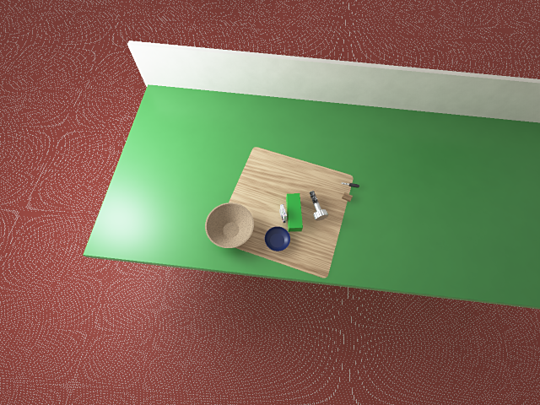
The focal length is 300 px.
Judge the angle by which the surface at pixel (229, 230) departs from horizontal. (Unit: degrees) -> ~1 degree
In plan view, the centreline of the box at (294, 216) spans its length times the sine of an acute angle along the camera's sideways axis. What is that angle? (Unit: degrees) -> ~5 degrees
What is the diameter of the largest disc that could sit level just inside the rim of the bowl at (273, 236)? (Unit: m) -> ~0.08 meters
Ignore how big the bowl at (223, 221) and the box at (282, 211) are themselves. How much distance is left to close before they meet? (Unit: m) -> ~0.10 meters
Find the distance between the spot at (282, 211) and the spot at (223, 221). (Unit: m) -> ~0.21 meters
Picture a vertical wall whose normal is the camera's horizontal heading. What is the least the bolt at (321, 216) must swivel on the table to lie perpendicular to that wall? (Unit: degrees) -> ~19 degrees
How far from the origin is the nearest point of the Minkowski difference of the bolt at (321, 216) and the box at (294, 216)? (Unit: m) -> ~0.04 meters
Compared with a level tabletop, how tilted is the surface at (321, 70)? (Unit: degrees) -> ~90 degrees
